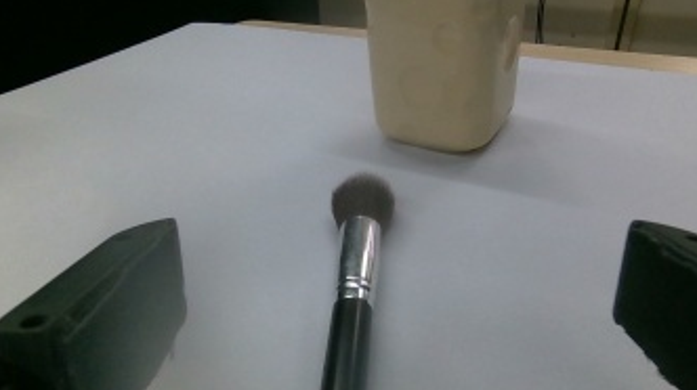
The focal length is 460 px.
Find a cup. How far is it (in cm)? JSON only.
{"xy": [444, 15], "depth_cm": 24.4}
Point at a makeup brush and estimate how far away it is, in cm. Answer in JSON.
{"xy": [362, 196], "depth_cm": 22.9}
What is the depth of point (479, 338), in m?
0.18
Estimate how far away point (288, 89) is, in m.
0.42
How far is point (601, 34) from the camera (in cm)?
134.3
